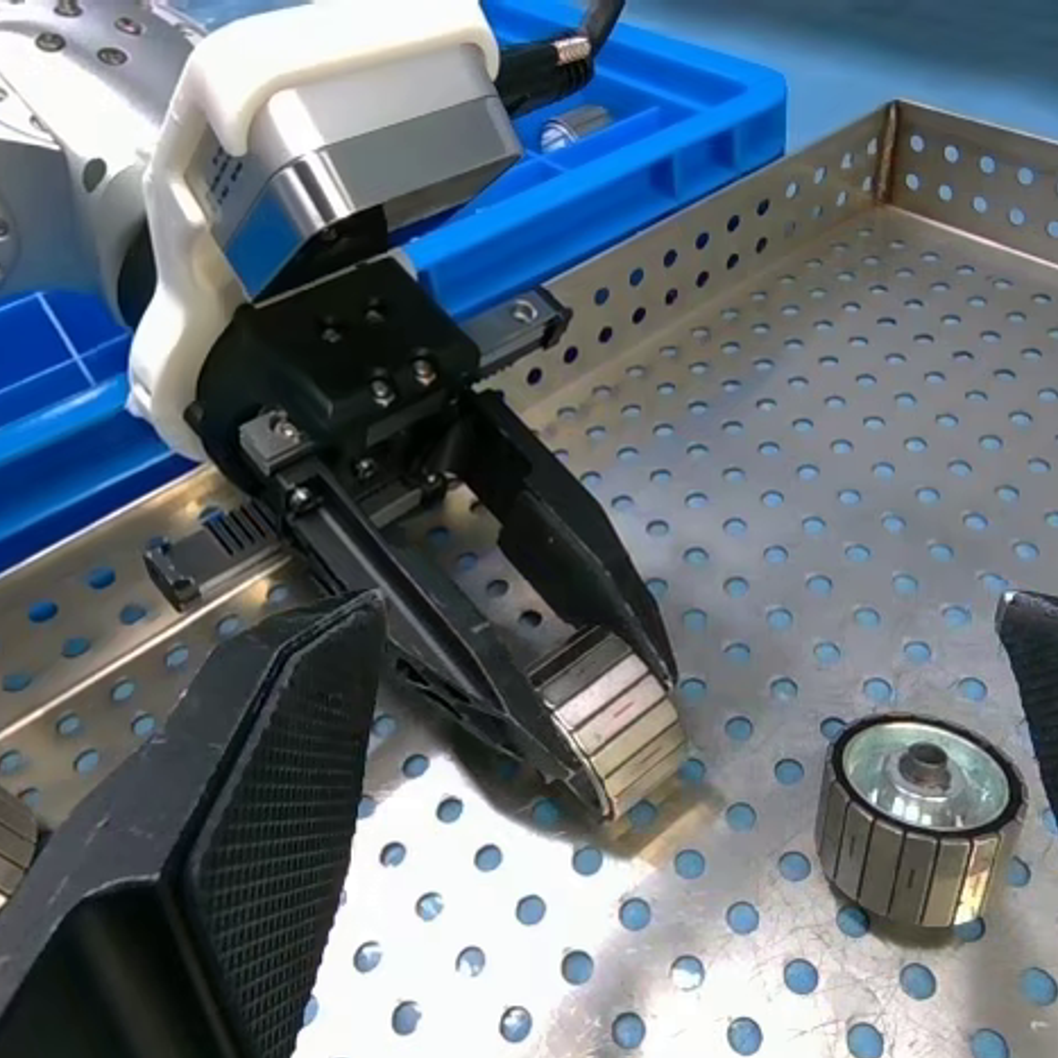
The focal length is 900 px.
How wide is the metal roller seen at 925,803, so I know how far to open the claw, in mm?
33
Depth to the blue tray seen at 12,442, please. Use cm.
20.8
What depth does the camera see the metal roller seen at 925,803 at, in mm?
154
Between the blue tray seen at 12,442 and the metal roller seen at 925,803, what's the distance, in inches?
8.4
